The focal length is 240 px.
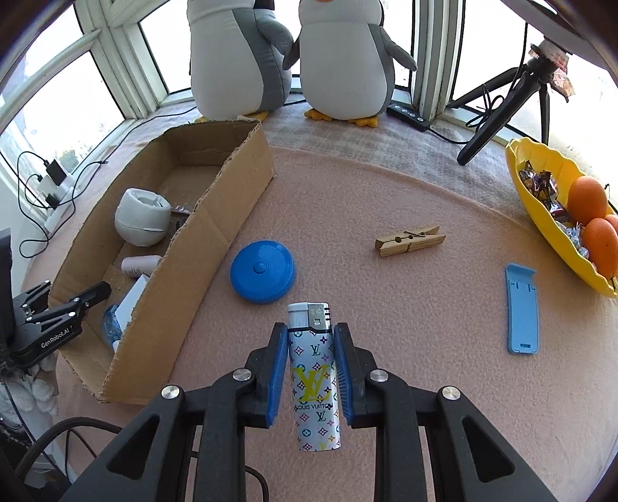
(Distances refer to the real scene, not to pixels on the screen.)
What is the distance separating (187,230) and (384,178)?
18.7cm

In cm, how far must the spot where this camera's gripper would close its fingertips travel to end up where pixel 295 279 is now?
6.1

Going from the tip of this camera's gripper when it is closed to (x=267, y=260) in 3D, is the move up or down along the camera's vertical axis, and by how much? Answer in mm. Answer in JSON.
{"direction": "up", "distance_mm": 42}

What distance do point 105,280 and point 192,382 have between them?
0.560 feet

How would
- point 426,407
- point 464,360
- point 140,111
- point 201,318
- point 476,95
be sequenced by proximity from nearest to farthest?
point 426,407 < point 464,360 < point 201,318 < point 476,95 < point 140,111

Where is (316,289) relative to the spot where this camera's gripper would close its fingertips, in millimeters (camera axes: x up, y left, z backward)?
(21, -3, -47)

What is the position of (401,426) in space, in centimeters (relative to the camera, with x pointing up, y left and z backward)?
(-4.4, -2.5, -5.2)

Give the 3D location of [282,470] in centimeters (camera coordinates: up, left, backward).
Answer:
(-13.8, 1.9, -11.8)

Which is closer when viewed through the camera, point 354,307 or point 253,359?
point 253,359

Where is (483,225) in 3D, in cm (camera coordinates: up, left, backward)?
(4.1, -16.7, -18.4)

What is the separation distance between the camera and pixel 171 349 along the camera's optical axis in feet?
0.49

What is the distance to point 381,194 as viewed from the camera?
211mm

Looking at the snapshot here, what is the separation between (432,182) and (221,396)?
0.26 meters

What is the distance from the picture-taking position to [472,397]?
0.12 m

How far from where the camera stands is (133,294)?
159mm

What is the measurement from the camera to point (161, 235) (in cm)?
19.7

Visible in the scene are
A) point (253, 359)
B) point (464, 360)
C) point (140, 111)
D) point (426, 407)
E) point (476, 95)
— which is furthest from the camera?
point (140, 111)

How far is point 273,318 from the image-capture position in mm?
170

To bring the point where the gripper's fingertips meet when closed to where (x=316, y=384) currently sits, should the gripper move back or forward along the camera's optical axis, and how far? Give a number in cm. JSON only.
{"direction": "back", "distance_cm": 3.0}

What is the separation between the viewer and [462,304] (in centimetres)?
15.6

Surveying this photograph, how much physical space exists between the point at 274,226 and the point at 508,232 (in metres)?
0.23

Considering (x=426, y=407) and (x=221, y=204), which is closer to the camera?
(x=426, y=407)

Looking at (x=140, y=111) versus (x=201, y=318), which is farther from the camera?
(x=140, y=111)

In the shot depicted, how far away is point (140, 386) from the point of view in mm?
119

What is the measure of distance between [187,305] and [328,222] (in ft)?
0.44

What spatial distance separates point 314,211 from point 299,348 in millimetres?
137

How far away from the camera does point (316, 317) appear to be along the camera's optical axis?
11.3 centimetres
